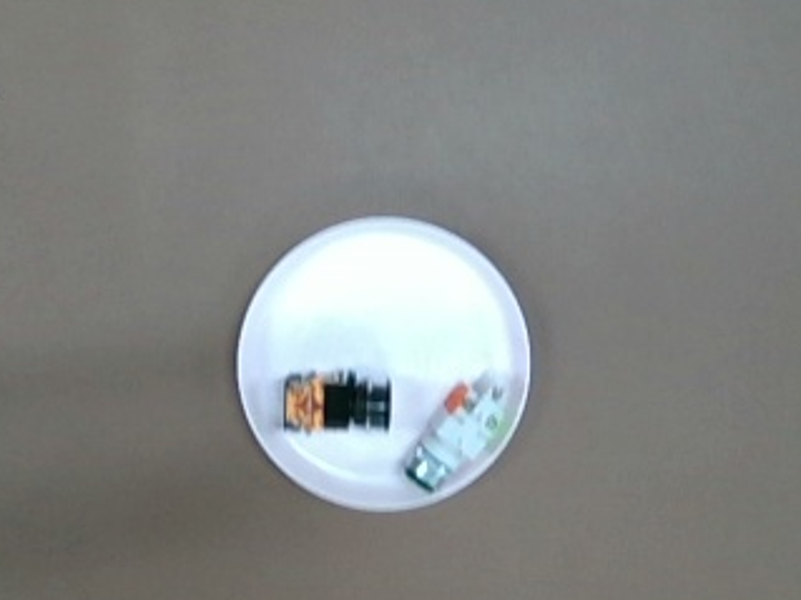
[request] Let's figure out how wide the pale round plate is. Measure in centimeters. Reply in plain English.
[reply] The width of the pale round plate is 18.5 cm.
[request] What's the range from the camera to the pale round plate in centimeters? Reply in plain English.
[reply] The photo places the pale round plate at a depth of 62.4 cm.
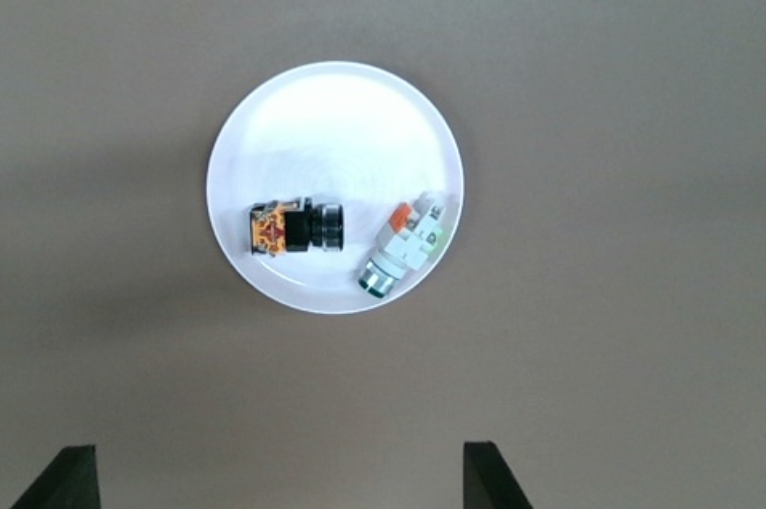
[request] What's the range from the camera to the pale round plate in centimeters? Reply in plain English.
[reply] The photo places the pale round plate at a depth of 45.0 cm.
